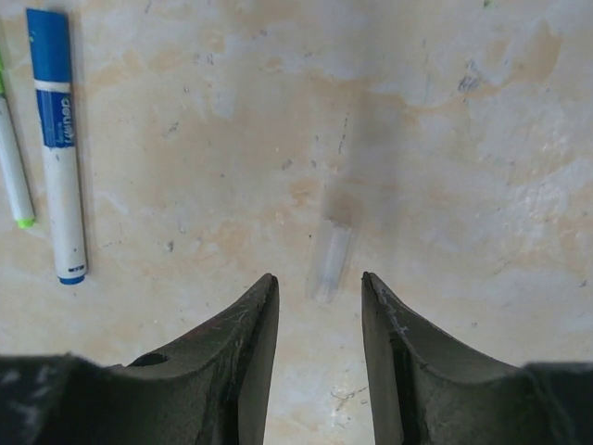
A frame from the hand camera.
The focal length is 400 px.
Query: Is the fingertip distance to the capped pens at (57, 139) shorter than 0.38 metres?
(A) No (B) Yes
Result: B
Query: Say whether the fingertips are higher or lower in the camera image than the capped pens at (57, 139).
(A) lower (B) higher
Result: A
